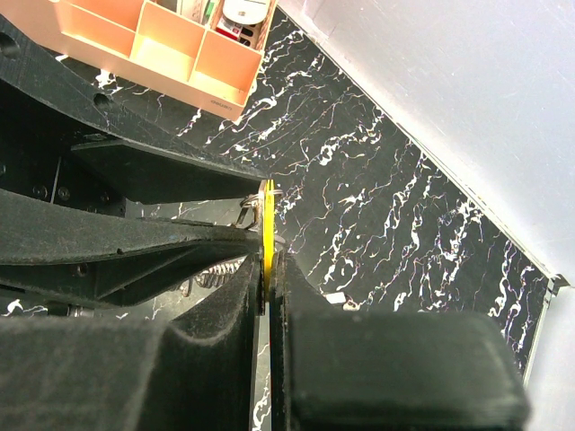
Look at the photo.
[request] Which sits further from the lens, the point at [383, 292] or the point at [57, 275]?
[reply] the point at [383, 292]
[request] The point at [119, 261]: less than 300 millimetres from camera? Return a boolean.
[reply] true
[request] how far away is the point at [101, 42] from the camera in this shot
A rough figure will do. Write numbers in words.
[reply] four hundred seventy-four millimetres
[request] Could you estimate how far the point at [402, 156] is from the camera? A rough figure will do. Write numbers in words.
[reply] six hundred seventy-three millimetres
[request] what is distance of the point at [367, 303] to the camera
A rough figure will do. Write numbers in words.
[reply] five hundred forty-six millimetres
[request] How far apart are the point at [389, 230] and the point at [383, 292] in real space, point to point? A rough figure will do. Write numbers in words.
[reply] one hundred nine millimetres
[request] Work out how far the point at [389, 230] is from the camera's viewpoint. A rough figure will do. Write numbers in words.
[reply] six hundred eight millimetres
